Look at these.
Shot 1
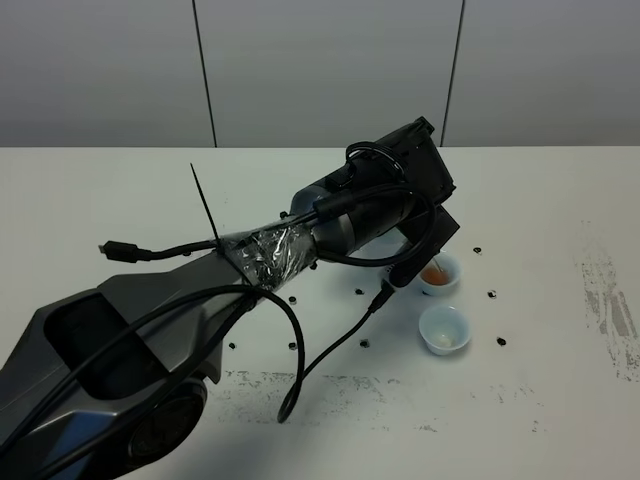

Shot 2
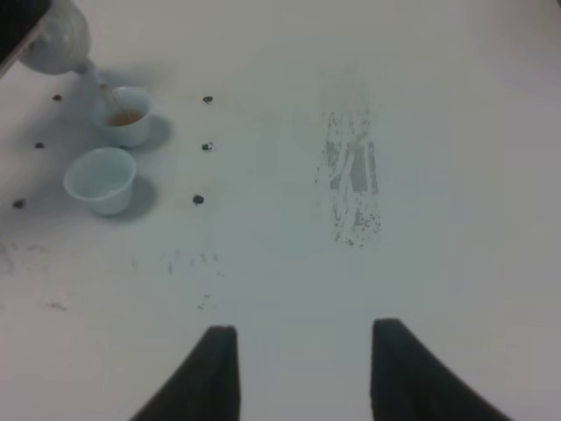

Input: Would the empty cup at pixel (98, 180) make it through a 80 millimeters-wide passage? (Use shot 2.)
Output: Yep
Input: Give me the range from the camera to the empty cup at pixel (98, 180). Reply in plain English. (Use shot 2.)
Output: Approximately 469 millimeters.
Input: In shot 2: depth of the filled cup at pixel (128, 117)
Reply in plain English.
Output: The depth is 505 millimeters.
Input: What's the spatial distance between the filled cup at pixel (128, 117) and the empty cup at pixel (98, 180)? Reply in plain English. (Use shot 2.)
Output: I'd say 74 millimeters.
